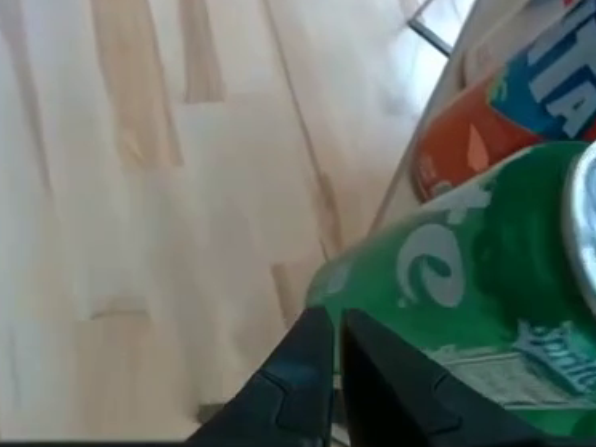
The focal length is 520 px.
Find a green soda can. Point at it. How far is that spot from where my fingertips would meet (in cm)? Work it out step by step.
Where the fingertips would meet: at (347, 334), depth ≈ 10.9 cm
Green soda can: at (558, 279), depth ≈ 11.0 cm
Forward = object depth - fingertip depth = 11.0 - 10.9 = 0.1 cm
Right of the fingertips ≈ 4.5 cm
Down from the fingertips ≈ -1.1 cm
Distance = sqrt(forward^2 + right^2 + down^2) = sqrt(0.1^2 + 4.5^2 + (-1.1)^2) = 4.6 cm
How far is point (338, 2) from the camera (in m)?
0.47
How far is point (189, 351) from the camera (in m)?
0.33
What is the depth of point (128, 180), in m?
0.35
